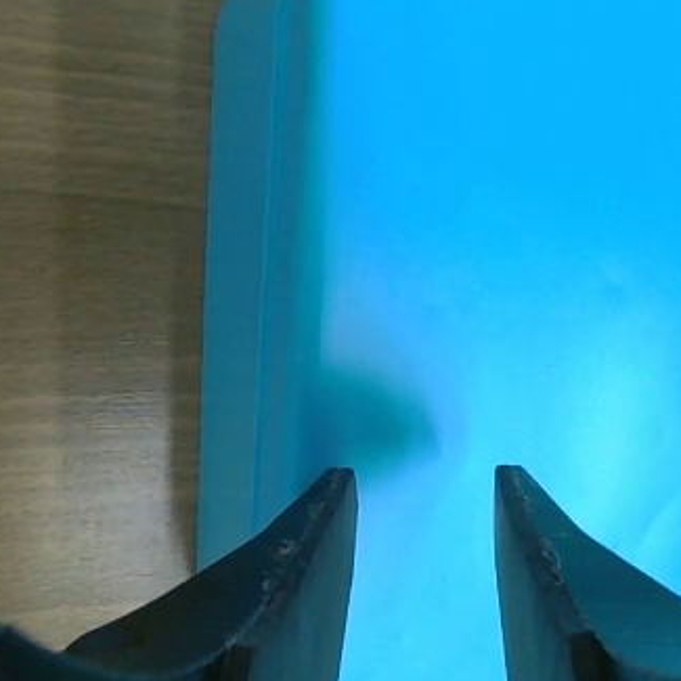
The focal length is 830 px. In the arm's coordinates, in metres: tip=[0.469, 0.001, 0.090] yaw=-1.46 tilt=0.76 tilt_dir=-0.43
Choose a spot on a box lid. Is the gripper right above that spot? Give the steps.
Box lid: pixel (591, 256)
Going straight down, the gripper lands at: (395, 462)
Error right in the image ≈ 0.045 m
Error up in the image ≈ 0.037 m
Image right, in the arm's axes = (cos(yaw), sin(yaw)) = (cos(-1.46), sin(-1.46)) = (0.111, -0.994)
Image up, in the arm's axes = (-sin(yaw), cos(yaw)) = (0.994, 0.111)
Move = error right · image right + error up · image up = 0.045 · (0.111, -0.994) + 0.037 · (0.994, 0.111) = (0.042, -0.041) m
Goal = tip + move = (0.469, 0.001) + (0.042, -0.041) = (0.511, -0.040) m
Length of the move = √(0.042² + (-0.041)²) = 0.059 m
Lined up (within 0.02 m)? 0.059 ≥ 0.02, so no
